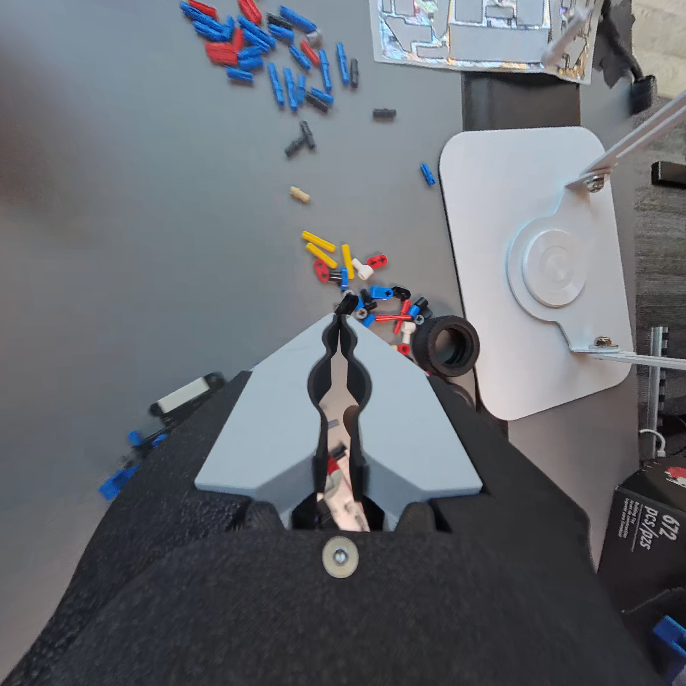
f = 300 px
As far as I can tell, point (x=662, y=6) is 48.1 in from the camera.
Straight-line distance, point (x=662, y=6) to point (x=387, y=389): 85.7 in.
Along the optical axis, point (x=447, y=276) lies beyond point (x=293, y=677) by 7.6 in.
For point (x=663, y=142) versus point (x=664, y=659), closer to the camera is point (x=664, y=659).
